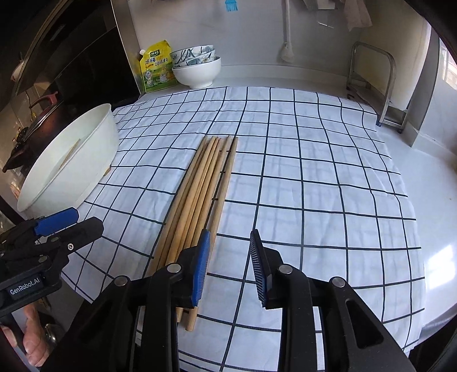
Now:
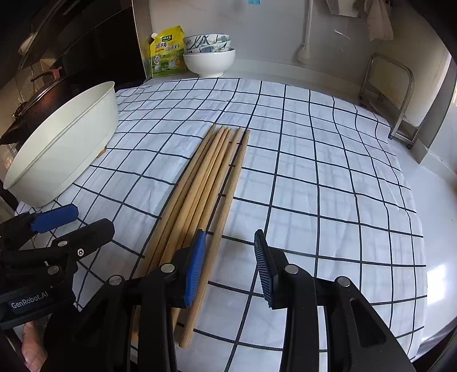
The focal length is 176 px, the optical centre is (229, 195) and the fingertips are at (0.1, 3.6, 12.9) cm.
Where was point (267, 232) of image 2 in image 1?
[256, 227]
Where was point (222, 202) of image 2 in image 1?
[215, 205]
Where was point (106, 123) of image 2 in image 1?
[108, 143]
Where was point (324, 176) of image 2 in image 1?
[308, 172]
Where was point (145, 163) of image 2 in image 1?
[148, 178]
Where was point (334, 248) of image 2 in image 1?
[318, 237]
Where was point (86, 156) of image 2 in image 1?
[94, 176]
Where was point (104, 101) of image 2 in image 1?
[104, 123]
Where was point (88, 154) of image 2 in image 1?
[96, 173]
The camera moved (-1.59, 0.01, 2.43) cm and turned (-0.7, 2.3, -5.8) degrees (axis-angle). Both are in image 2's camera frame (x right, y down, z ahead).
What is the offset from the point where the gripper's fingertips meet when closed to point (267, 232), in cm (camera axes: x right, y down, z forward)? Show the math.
Same point in image 1: (256, 227)
Lens distortion: too large to triangulate
Estimated depth ≈ 14.1 cm
Right of the camera ≈ 3.2 cm
Down from the camera ≈ 3.1 cm
Offset = (right, down, depth) − fingertips = (3.2, 3.1, 14.1) − (0.1, 3.6, 12.9) = (3.1, -0.5, 1.2) cm
Is that point where the fingertips would close? maybe
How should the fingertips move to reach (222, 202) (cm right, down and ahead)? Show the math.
Same point in image 1: (215, 205)
Lens distortion: small
Without the rotation = (215, 205) rotated by (0.7, -2.3, 5.8) degrees = (207, 201)
Parallax in x = 207 − 222 = -15 px
Pixels from centre = 207 − 229 = -22 px
Depth = (focal length × move right − pixels from centre × move ahead) ÷ parallax = (176 × (-1.59) − (-22) × 2.43) ÷ (-15) = (-279.84 − (-53.46)) ÷ (-15) = -226.38 ÷ (-15) = 15.1 cm
Right of the camera = (x − centre x) × depth ÷ focal length = (222 − 229) × 15.1 ÷ 176 = -0.6 cm
Down from the camera = (y − centre y) × depth ÷ focal length = (202 − 195) × 15.1 ÷ 176 = 0.6 cm
Offset = (right, down, depth) − fingertips = (-0.6, 0.6, 15.1) − (0.1, 3.6, 12.9) = (-0.7, -3.0, 2.2) cm
Is that point where the fingertips would close? no
